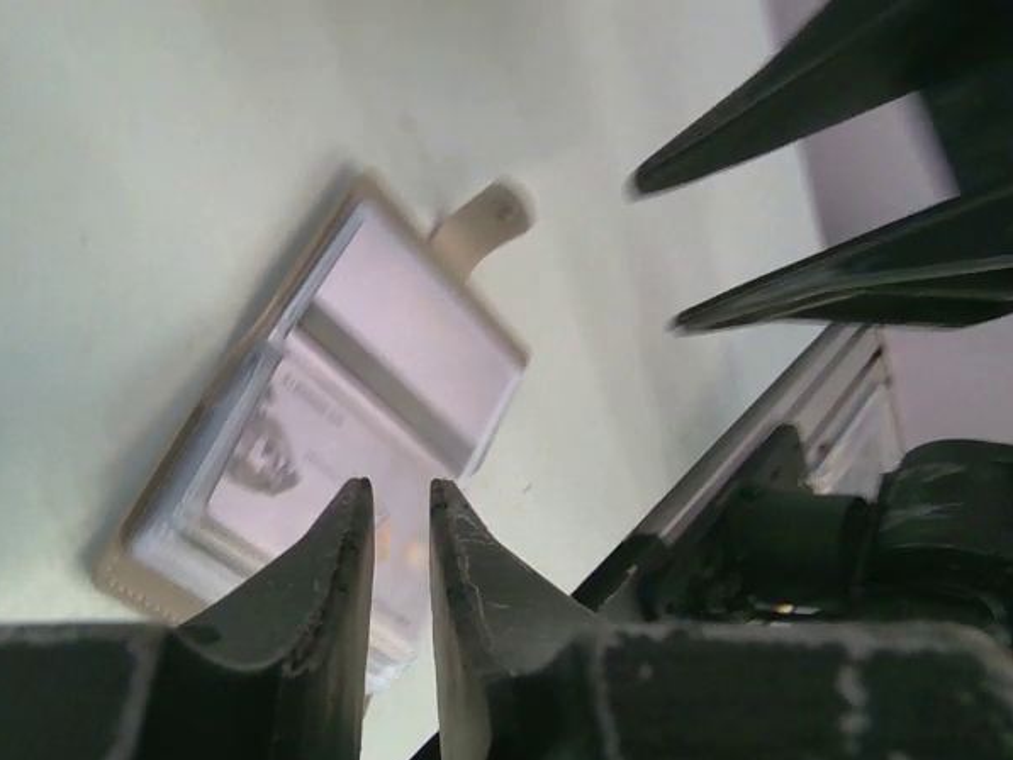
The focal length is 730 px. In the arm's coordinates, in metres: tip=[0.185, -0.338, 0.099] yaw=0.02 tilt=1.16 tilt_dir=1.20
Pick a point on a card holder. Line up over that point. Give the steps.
Card holder: pixel (346, 391)
Where the gripper would land: (245, 499)
Offset right in the picture: about 0.039 m
Offset up in the picture: about 0.035 m
Picture right, in the arm's axes = (cos(yaw), sin(yaw)) = (cos(0.02), sin(0.02)) = (1.000, 0.020)
Picture up, in the arm's axes = (-sin(yaw), cos(yaw)) = (-0.020, 1.000)
Move = offset right * picture right + offset up * picture up = 0.039 * (1.000, 0.020) + 0.035 * (-0.020, 1.000) = (0.038, 0.036) m
New position = tip + move = (0.185, -0.338) + (0.038, 0.036) = (0.223, -0.302) m
Length of the move = sqrt(0.038^2 + 0.036^2) = 0.052 m
Lined up before the move (within 0.02 m)? 0.052 >= 0.02, so no
